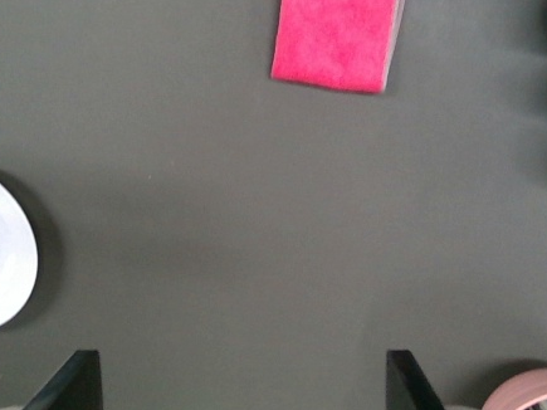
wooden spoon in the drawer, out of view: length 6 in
In this picture, how far from the camera is the pink cloth at (338, 25) in meters? -> 0.490 m
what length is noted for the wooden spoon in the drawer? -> The wooden spoon is noted as 6 in long.
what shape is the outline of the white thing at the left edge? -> round, partly cut off
What is the distance between the camera and the spot at pixel (341, 79) in meters? -> 0.505 m
How far from the camera would you say the spot at pixel (396, 87) is in meters? -> 0.516 m
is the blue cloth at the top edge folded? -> it's pink, not blue
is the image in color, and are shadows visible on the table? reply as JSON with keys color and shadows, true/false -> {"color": true, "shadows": true}
